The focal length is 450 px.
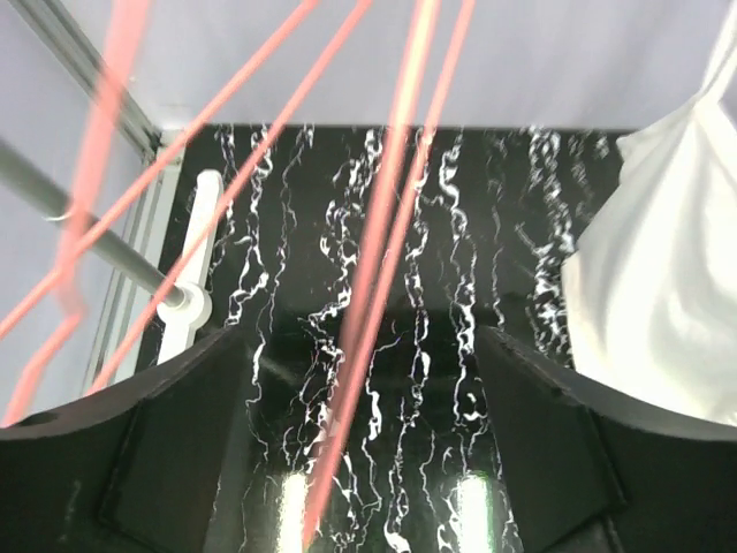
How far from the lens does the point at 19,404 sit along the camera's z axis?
0.48 metres

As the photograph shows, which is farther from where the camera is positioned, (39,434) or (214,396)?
(214,396)

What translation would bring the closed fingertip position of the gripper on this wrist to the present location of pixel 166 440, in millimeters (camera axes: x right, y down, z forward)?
(-40, 14, -58)

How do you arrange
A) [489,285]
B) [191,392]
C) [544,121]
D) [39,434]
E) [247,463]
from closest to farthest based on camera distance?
1. [39,434]
2. [191,392]
3. [247,463]
4. [489,285]
5. [544,121]

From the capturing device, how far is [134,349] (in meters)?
0.55

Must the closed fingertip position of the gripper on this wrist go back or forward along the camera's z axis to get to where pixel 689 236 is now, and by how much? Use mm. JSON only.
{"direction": "forward", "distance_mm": 186}

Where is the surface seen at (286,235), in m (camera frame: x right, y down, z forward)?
(-0.110, -0.059, 0.590)

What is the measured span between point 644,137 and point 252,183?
46.6 cm

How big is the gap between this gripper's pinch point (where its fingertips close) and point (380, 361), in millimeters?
385

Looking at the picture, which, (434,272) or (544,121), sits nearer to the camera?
(434,272)

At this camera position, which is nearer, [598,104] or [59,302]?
[59,302]

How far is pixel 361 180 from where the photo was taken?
0.62 m

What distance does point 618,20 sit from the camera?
18.56 inches

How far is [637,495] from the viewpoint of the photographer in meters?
0.06

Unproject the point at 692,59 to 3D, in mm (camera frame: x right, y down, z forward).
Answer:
(373, -256, 514)

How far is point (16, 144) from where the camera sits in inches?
17.98

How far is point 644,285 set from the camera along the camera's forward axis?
0.39 m

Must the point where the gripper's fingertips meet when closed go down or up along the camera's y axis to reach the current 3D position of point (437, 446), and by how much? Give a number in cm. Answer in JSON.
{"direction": "down", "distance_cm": 16.2}

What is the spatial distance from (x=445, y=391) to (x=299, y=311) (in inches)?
7.75

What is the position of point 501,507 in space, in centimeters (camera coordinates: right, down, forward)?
(13.8, 23.7, 46.6)

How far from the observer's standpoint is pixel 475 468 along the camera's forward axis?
0.48 meters

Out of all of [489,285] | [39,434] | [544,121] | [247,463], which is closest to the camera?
[39,434]

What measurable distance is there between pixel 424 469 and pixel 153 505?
0.44 m

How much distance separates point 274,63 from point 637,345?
1.693ft

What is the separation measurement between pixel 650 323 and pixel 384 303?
0.28 meters

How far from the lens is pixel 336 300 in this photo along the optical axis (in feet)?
1.82

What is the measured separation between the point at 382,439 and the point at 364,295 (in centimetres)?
17.0
